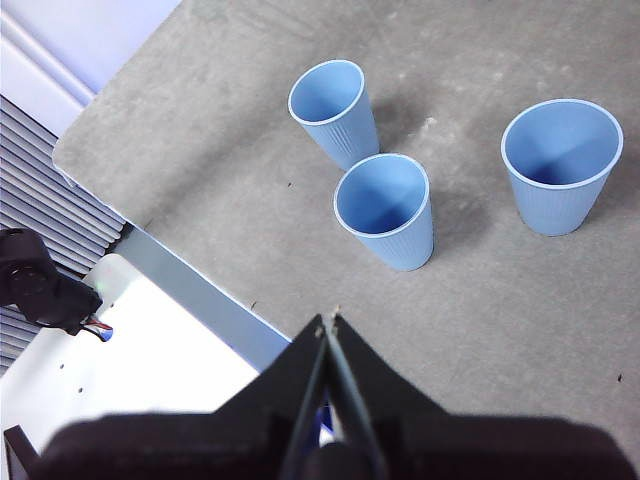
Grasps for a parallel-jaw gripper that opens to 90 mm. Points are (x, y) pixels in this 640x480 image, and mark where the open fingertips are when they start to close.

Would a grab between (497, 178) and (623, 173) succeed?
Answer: Yes

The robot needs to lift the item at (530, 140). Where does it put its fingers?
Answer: [[498, 162], [622, 166]]

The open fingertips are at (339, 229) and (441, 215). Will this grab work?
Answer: Yes

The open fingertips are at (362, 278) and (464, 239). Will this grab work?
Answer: No

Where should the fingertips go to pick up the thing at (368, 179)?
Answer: [[341, 229], [434, 185]]

